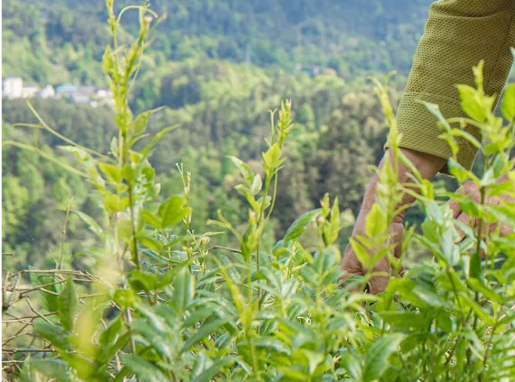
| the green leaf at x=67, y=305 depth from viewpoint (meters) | 1.47 |
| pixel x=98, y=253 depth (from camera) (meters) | 1.42 |
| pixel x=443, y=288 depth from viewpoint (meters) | 1.42 |
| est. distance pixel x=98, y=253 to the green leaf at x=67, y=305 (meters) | 0.09 |
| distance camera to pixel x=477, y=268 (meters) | 1.40 |
